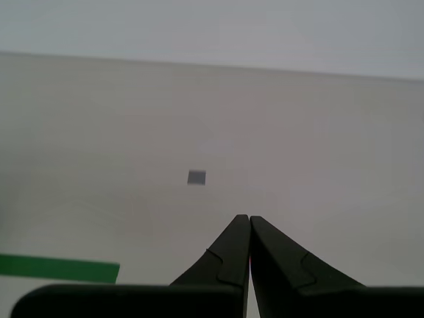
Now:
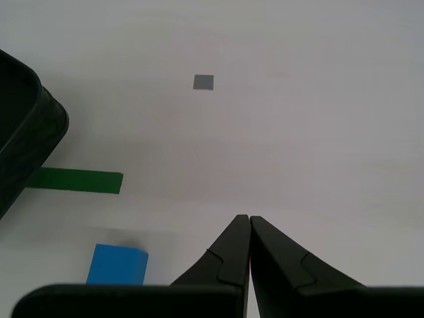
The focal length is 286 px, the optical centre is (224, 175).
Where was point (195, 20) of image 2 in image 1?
[190, 121]
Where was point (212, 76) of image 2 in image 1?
[204, 173]
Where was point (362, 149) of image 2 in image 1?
[341, 237]
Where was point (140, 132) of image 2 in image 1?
[137, 222]
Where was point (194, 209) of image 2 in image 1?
hidden
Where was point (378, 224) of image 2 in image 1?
hidden
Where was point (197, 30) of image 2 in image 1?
[192, 129]
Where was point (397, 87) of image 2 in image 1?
[368, 178]
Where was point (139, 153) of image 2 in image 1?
[136, 243]
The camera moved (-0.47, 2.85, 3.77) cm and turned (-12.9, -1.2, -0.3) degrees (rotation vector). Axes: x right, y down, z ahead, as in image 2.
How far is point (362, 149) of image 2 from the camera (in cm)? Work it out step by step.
In image 1: (341, 237)
Lens distortion: small
With the camera's turn undone = (341, 237) rotated by (12.9, 1.2, 0.3) degrees = (345, 173)
Disparity in y = 173 - 149 = 24 px
Pixels from centre = 173 - 175 = -2 px
Depth = (focal length * move down - pixels from centre * move ahead) / disparity = (286 * 2.85 - (-2) * 3.77) / 24 = (815.1 - (-7.54)) / 24 = 822.64 / 24 = 34.3 cm
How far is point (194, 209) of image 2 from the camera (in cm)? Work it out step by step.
In image 1: hidden, so can't triangulate
Estimated depth ~ 31.0 cm
